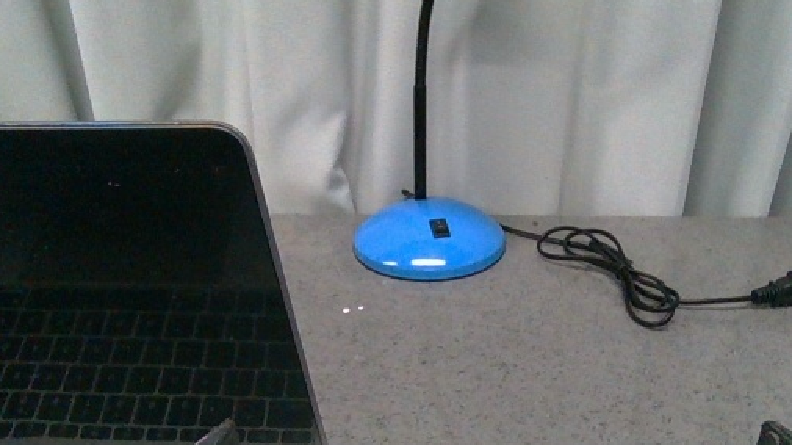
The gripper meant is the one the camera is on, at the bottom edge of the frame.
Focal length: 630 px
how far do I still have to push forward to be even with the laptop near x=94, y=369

6.0 in

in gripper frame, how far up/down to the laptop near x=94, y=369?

down by 3.9 in

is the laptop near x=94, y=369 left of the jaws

yes

